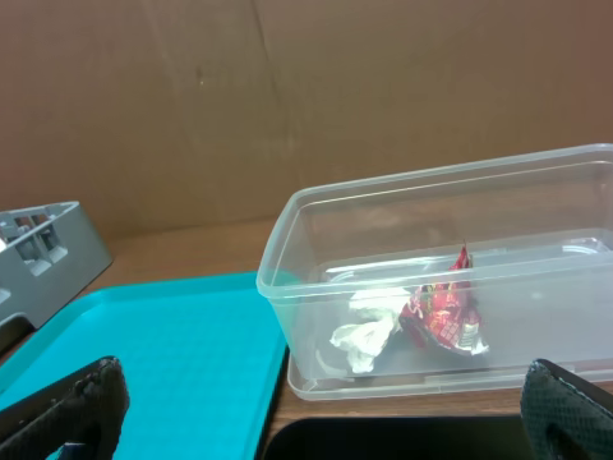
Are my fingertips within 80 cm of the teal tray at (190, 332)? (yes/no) Yes.
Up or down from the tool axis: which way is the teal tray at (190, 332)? Down.
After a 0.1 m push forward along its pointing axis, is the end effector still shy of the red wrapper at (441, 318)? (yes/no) Yes.
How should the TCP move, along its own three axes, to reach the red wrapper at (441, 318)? Right 8 cm, down 10 cm, forward 16 cm.
